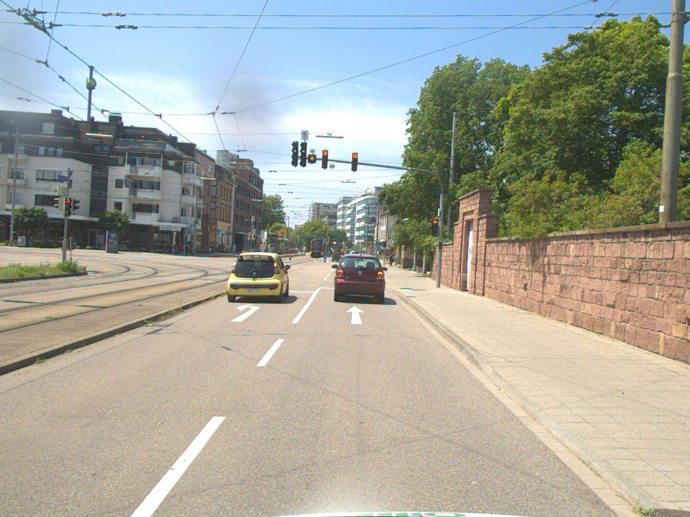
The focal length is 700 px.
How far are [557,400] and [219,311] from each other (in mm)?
11793

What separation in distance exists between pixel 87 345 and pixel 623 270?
362 inches

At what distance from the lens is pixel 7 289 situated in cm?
2046

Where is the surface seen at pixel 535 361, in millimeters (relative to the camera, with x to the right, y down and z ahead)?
(2671, 1378, 9648)

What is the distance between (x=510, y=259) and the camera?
21.1 m

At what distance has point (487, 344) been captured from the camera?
36.1ft

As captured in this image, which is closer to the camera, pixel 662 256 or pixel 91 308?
pixel 662 256

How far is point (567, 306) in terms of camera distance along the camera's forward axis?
15254 mm

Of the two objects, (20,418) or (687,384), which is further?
(687,384)

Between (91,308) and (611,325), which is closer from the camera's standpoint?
(611,325)

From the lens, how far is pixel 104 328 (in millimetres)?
12731

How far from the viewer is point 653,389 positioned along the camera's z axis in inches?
310

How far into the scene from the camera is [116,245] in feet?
260

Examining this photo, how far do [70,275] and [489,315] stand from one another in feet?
61.0

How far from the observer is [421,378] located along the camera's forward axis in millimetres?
8643

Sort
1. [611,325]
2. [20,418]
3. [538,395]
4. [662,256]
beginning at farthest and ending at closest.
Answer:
1. [611,325]
2. [662,256]
3. [538,395]
4. [20,418]

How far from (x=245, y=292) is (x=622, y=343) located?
467 inches

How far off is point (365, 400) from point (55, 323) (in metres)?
8.11

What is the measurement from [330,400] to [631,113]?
25.4 m

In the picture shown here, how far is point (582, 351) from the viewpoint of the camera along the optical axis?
10.5 m

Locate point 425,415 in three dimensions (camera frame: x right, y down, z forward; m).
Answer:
(0.79, 1.47, 6.82)

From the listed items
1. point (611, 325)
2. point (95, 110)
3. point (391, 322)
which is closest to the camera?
point (611, 325)

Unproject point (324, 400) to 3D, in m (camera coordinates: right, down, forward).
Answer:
(-0.21, 1.44, 7.44)
